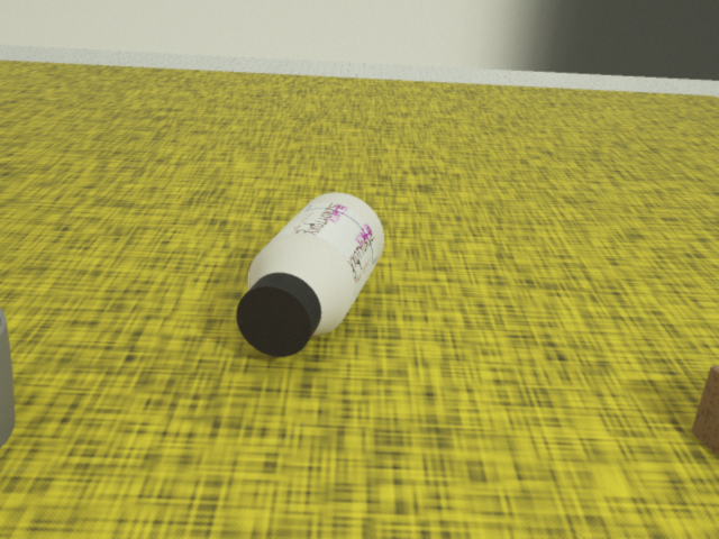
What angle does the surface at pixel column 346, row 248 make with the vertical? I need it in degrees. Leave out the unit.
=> 43
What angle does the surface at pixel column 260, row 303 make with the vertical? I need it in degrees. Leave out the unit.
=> 0
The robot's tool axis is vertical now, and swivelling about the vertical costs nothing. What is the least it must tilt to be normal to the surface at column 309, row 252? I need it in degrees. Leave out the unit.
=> 31
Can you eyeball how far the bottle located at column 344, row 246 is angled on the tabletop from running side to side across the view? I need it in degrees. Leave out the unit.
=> 75
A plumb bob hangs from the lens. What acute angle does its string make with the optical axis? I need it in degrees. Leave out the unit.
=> 65
